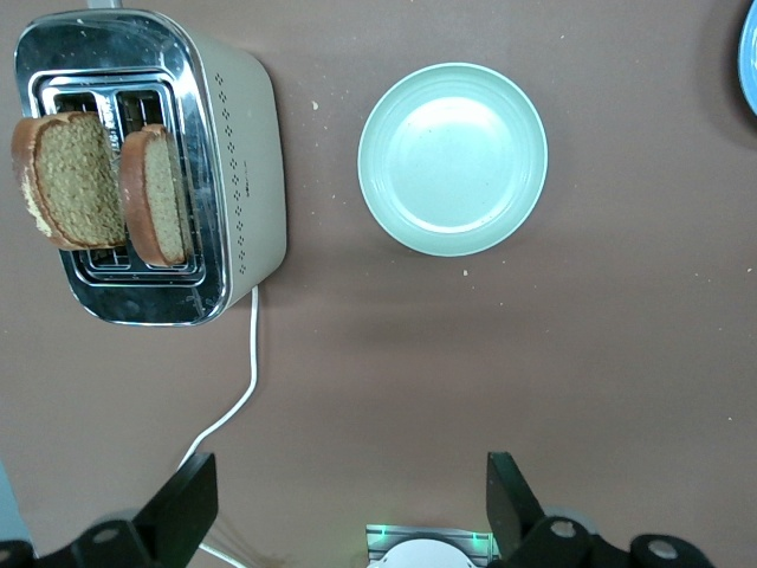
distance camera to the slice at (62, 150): 338 mm
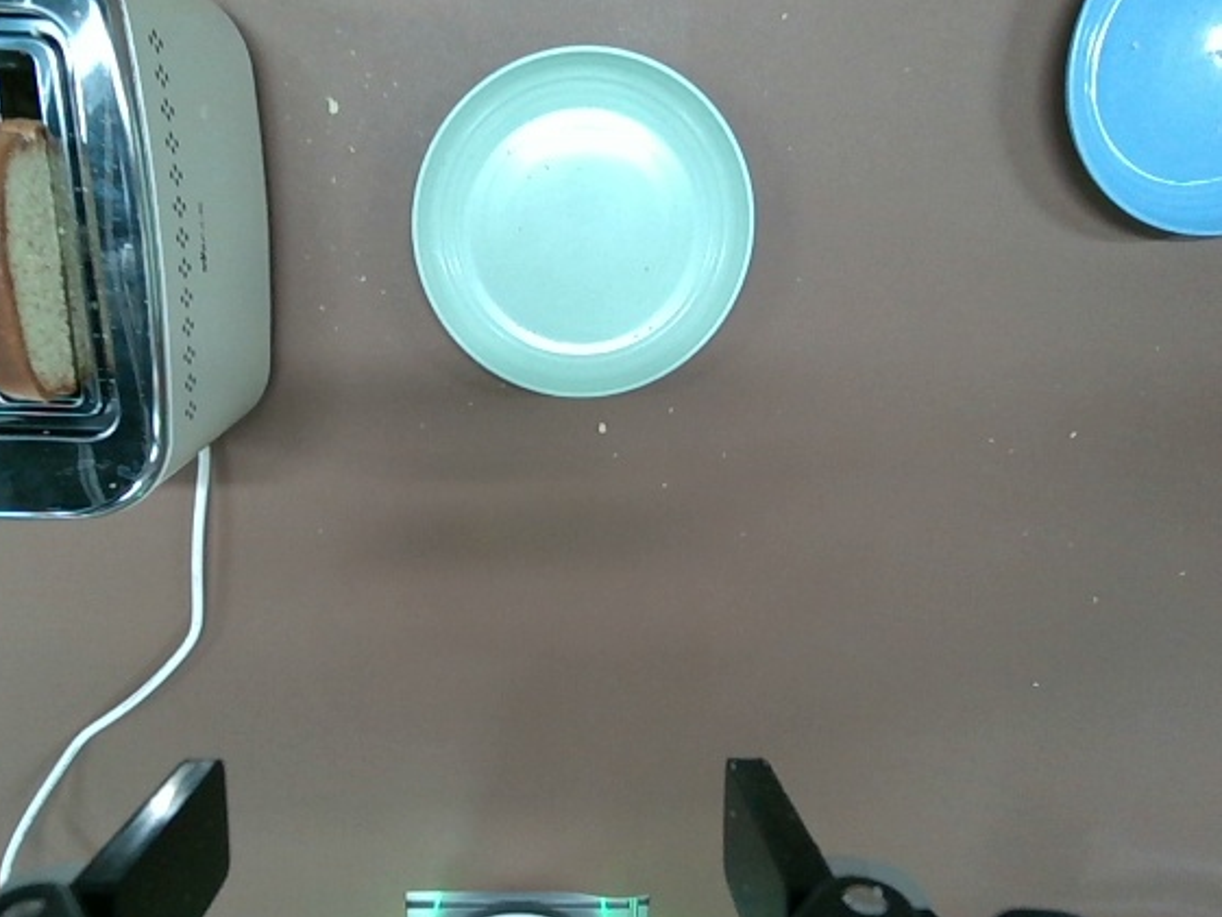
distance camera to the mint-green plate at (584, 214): 504 mm
